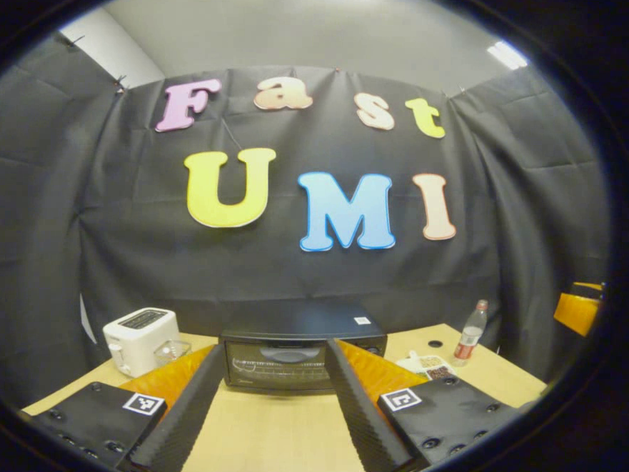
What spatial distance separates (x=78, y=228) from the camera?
0.545 metres

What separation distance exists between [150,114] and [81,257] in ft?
2.639

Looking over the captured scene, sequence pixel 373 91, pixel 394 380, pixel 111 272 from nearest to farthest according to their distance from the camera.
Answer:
pixel 394 380, pixel 111 272, pixel 373 91

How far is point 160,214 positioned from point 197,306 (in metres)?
0.417

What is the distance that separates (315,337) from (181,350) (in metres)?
0.376

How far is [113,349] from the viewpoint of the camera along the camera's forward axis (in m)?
0.318

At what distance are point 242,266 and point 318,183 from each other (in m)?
0.434

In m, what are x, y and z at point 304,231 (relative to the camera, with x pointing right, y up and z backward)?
(-0.034, 0.017, -0.792)

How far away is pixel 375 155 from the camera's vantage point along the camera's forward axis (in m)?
0.863

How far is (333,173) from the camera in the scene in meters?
0.826

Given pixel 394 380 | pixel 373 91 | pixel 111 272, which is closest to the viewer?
pixel 394 380

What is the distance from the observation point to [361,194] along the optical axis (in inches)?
32.85

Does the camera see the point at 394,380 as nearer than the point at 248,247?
Yes

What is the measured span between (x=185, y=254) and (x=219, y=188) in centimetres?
29.9

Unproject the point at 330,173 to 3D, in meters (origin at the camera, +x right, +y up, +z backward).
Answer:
(0.065, 0.262, -0.827)

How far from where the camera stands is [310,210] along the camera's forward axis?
0.799 meters

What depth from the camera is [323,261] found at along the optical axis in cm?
78.9

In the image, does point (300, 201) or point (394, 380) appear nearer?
point (394, 380)

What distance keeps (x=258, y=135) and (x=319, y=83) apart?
1.527 feet

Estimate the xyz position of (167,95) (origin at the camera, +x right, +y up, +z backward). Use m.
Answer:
(-0.666, 0.806, -0.739)

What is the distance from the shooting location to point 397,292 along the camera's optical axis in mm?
809

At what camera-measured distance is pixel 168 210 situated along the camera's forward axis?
70.1 centimetres

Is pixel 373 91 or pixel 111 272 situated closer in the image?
pixel 111 272
